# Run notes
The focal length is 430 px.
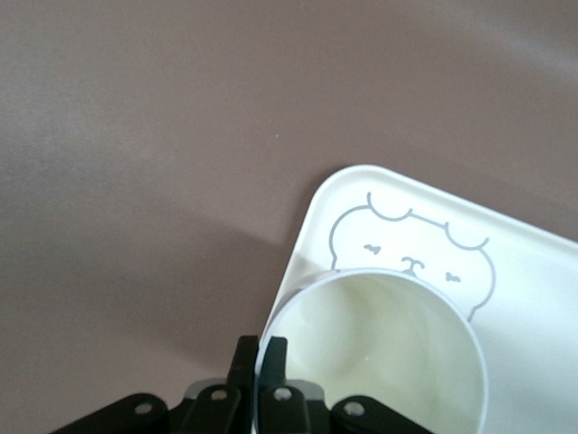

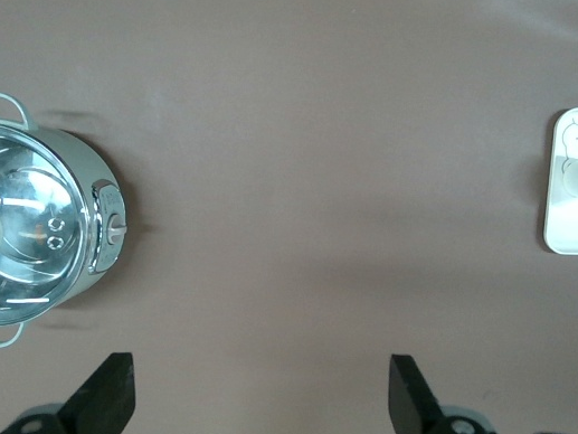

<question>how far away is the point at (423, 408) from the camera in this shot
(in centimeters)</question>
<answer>The camera is 11.5 cm from the point at (423, 408).</answer>
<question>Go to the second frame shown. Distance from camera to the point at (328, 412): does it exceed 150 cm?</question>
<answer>no</answer>
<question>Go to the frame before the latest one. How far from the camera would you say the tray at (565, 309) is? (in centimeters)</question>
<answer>It's about 25.7 cm away.</answer>
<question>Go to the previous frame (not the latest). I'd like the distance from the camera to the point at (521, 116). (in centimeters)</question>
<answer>It's roughly 26.4 cm from the lens.</answer>
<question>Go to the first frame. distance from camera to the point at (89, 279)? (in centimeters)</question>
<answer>That's 24.3 cm.</answer>
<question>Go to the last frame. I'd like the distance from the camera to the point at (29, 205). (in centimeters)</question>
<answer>About 57.5 cm from the camera.</answer>
